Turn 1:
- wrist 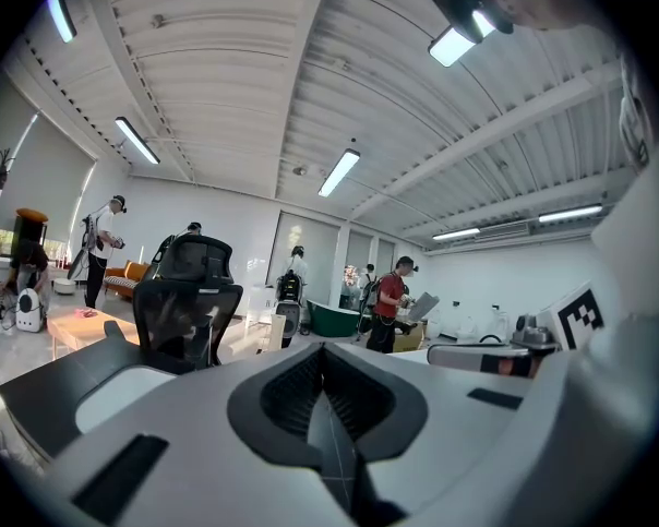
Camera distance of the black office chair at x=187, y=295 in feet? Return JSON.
{"value_ft": 1.6}
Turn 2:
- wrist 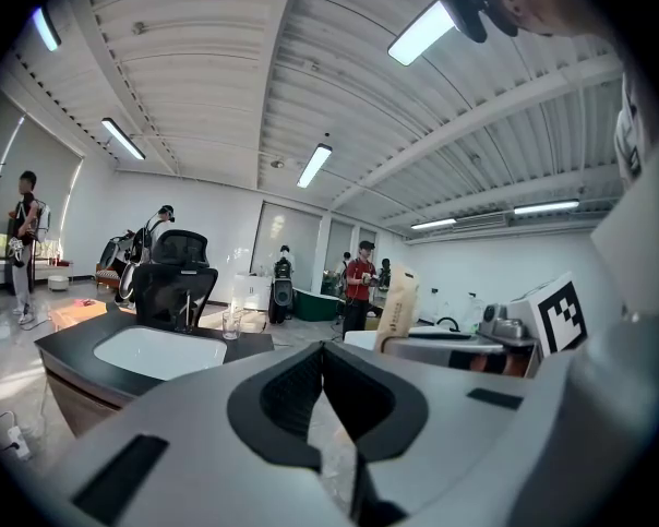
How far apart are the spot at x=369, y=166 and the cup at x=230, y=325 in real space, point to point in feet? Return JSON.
{"value_ft": 9.1}
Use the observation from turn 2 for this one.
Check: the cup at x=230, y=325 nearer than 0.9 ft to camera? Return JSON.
{"value": false}
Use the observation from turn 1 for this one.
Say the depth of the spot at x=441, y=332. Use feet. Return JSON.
{"value_ft": 13.3}
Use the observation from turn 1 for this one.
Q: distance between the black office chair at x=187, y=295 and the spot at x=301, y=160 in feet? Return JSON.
{"value_ft": 8.2}
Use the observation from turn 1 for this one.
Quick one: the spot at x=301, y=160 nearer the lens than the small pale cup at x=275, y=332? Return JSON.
{"value": false}
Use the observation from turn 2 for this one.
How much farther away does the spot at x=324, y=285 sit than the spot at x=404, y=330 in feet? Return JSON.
{"value_ft": 13.5}
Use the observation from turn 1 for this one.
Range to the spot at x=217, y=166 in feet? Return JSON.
{"value_ft": 8.1}
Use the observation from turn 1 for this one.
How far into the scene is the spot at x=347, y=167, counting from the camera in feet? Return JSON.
{"value_ft": 6.2}
